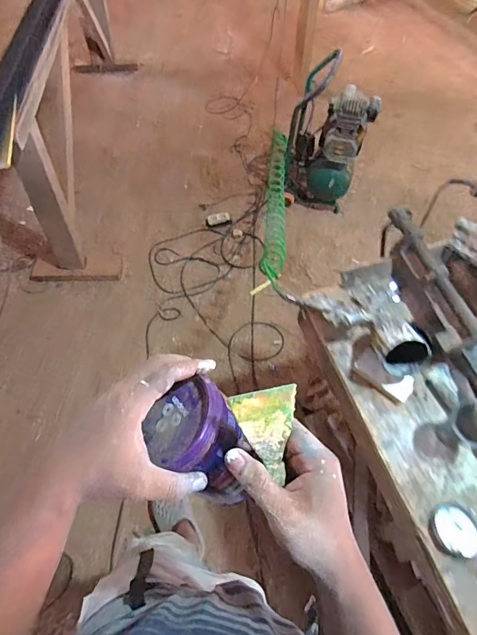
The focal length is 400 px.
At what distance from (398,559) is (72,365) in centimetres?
132.0

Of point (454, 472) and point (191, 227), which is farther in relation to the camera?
point (191, 227)

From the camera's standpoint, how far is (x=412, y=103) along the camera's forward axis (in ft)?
7.404

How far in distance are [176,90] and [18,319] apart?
1.753 meters

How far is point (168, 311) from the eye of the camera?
5.634ft

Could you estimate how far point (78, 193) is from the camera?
2070 millimetres

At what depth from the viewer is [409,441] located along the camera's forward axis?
2.306 ft

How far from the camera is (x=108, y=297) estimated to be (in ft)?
5.782

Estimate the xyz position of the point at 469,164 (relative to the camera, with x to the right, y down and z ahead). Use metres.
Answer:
(1.138, -0.755, 1.989)

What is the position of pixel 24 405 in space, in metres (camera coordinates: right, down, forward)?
(-0.813, 0.336, 1.504)

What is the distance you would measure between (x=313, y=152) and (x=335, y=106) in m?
0.285

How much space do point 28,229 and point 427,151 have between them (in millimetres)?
2051

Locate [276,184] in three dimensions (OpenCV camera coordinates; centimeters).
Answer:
(15.4, -54.4, 163.4)

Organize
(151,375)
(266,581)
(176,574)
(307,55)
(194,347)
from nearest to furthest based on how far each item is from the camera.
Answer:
(151,375) → (176,574) → (266,581) → (194,347) → (307,55)

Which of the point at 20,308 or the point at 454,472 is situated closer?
the point at 454,472

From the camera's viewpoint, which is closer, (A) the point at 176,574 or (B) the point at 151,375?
(B) the point at 151,375

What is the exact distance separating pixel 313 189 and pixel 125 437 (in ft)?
5.650

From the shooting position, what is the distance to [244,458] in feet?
1.167

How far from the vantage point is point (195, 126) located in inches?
92.64

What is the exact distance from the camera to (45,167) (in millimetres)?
1406

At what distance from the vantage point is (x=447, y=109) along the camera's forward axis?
220.5 centimetres

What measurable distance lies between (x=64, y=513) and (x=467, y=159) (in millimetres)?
2323

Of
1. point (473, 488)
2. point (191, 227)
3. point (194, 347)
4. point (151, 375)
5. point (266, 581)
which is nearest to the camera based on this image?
point (151, 375)
